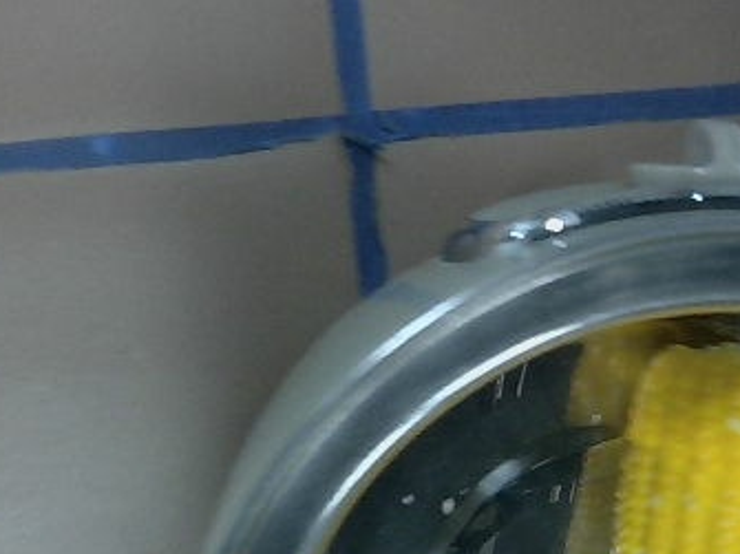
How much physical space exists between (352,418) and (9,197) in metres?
0.172

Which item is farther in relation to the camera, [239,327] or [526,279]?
[239,327]

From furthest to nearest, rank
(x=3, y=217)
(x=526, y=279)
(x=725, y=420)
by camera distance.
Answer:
(x=3, y=217), (x=725, y=420), (x=526, y=279)

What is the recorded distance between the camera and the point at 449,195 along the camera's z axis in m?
0.328

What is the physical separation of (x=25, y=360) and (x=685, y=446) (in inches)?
8.03

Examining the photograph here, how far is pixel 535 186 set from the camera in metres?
0.328

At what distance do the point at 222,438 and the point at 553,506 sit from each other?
0.110 metres

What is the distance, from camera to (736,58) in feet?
1.077

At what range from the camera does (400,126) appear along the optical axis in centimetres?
32.7

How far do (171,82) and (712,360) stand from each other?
184 millimetres

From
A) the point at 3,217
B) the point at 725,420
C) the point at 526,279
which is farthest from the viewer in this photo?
the point at 3,217

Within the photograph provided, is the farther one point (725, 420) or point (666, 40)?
point (666, 40)

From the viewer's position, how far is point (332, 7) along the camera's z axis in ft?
1.071

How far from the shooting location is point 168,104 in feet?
1.072

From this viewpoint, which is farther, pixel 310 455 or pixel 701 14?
pixel 701 14

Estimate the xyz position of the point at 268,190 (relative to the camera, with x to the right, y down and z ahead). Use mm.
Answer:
(-32, -27, 327)

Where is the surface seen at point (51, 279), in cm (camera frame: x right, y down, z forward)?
(-9.9, 0.1, 32.7)

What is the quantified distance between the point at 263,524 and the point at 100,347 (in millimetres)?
141

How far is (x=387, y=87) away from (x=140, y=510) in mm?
156

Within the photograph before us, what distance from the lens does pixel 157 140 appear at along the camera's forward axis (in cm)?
32.6

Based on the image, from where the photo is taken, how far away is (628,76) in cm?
32.8

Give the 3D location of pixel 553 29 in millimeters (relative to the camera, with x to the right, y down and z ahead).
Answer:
(58, -78, 328)

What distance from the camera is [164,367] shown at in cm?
32.8
